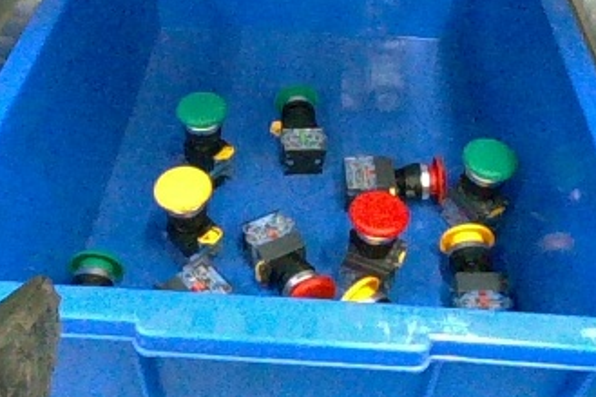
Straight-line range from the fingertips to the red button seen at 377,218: 39 cm.
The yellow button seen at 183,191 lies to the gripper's left.
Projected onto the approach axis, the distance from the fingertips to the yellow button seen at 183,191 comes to 35 cm.
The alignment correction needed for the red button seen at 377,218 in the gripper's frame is 6 cm right and 22 cm down.
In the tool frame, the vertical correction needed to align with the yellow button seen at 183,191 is 22 cm down.
